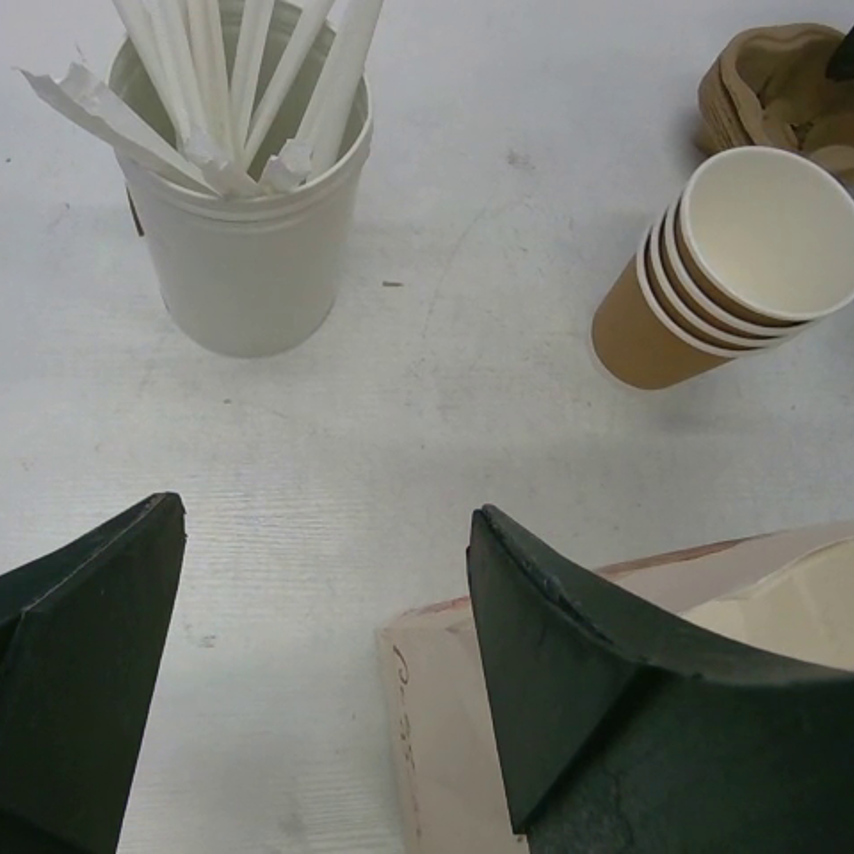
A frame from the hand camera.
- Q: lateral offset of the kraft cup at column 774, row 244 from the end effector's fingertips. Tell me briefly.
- It comes to 20.4 centimetres to the right.
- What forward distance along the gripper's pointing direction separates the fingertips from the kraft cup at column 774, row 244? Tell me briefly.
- Roughly 19.9 centimetres.
